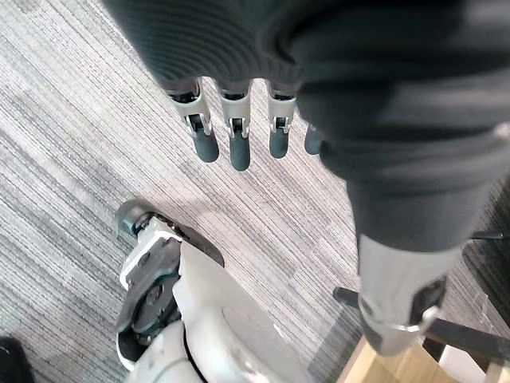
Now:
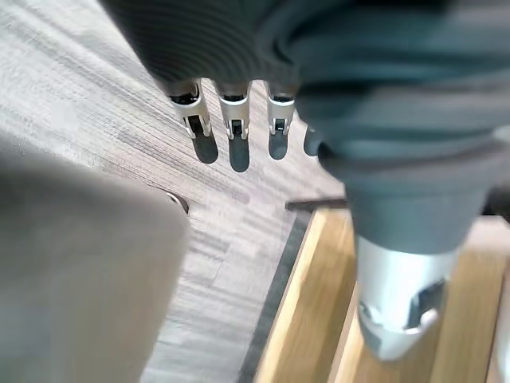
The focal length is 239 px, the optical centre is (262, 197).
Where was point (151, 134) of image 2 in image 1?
[213, 168]
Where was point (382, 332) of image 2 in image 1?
on the gripper
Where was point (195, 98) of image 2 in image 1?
on the gripper
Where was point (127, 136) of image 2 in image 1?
[188, 163]
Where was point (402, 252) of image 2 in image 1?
on the gripper
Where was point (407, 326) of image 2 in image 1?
on the gripper
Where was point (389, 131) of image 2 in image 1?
on the gripper
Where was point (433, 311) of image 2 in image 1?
on the gripper
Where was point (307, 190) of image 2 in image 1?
hidden
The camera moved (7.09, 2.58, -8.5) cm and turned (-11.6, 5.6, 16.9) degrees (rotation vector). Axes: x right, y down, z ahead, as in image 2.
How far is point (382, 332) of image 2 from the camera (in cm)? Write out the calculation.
Same point in image 1: it moves with the camera, so can't triangulate
Estimated depth ≈ 6.9 cm
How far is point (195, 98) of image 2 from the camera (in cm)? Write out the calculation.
Same point in image 1: it moves with the camera, so can't triangulate
Estimated depth ≈ 11.6 cm
